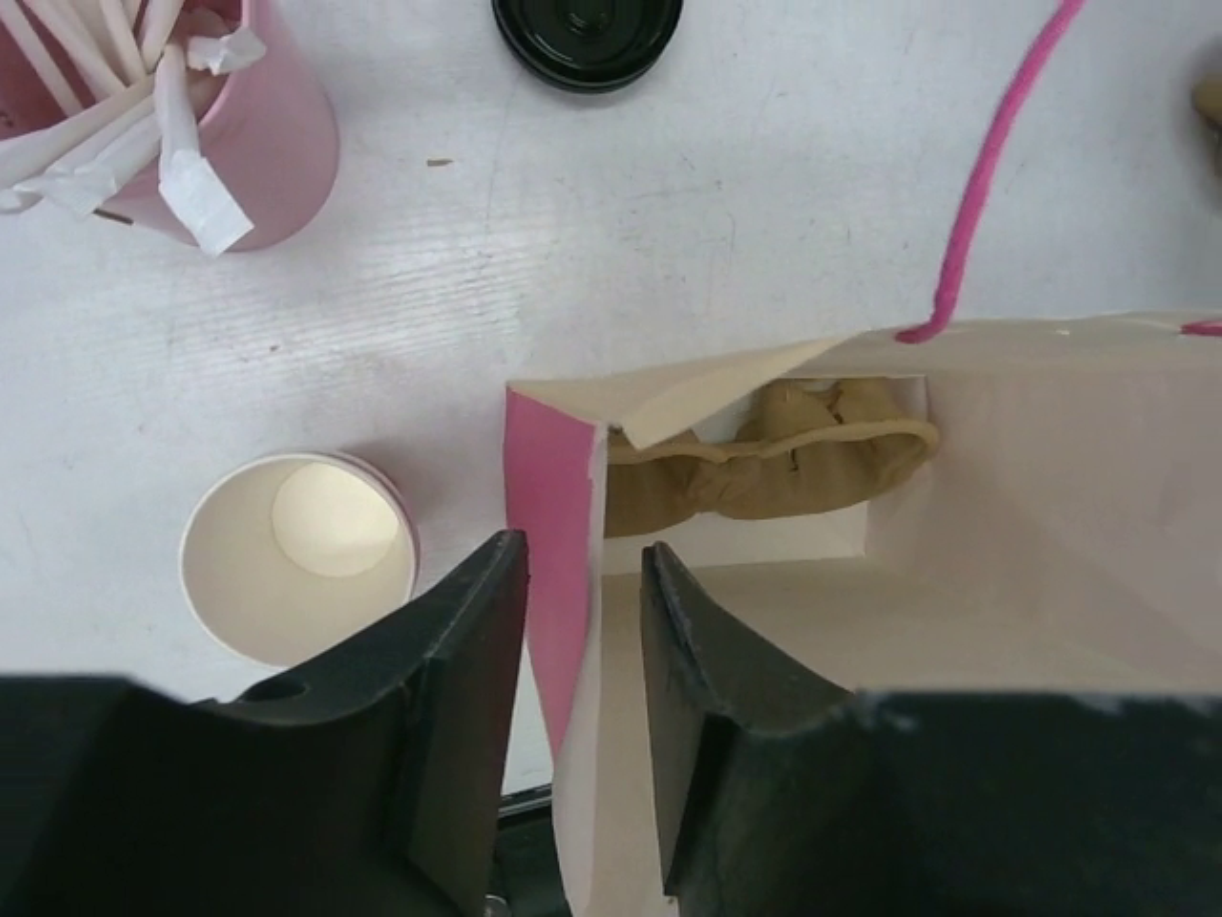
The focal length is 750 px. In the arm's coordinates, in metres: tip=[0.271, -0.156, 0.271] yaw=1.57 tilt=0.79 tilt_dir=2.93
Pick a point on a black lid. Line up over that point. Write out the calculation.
Black lid: at (587, 46)
Going straight down, the gripper lands at: (581, 553)
Gap right in the image ≈ 0.039 m
Gap up in the image ≈ 0.195 m
Image right, in the arm's axes = (cos(yaw), sin(yaw)) = (cos(1.57), sin(1.57)) = (0.001, 1.000)
Image up, in the arm's axes = (-sin(yaw), cos(yaw)) = (-1.000, 0.001)
Move = gap right × image right + gap up × image up = 0.039 × (0.001, 1.000) + 0.195 × (-1.000, 0.001) = (-0.195, 0.039) m
New position = tip + move = (0.271, -0.156) + (-0.195, 0.039) = (0.076, -0.117) m
Distance to move = √((-0.195)² + 0.039²) = 0.199 m
Already lined up (within 0.02 m)? 0.199 ≥ 0.02, so no
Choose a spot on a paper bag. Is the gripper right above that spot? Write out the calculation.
Paper bag: at (1045, 554)
Going straight down, the gripper lands at: (581, 553)
Gap right in the image ≈ 0.202 m
Gap up in the image ≈ -0.032 m
Image right, in the arm's axes = (cos(yaw), sin(yaw)) = (cos(1.57), sin(1.57)) = (0.001, 1.000)
Image up, in the arm's axes = (-sin(yaw), cos(yaw)) = (-1.000, 0.001)
Move = gap right × image right + gap up × image up = 0.202 × (0.001, 1.000) + (-0.032) × (-1.000, 0.001) = (0.032, 0.202) m
New position = tip + move = (0.271, -0.156) + (0.032, 0.202) = (0.303, 0.046) m
Distance to move = √(0.032² + 0.202²) = 0.205 m
Lined up (within 0.02 m)? 0.205 ≥ 0.02, so no
